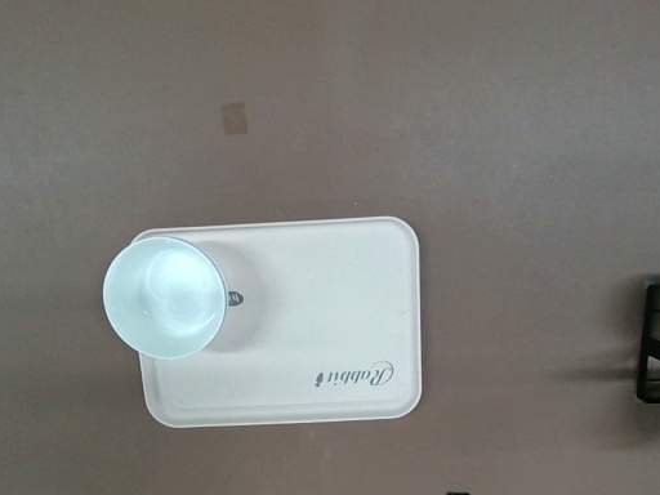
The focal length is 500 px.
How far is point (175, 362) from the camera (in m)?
0.553
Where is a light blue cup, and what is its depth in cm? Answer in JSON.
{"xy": [165, 289], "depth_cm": 51.8}
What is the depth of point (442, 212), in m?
0.518
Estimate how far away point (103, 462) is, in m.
0.581
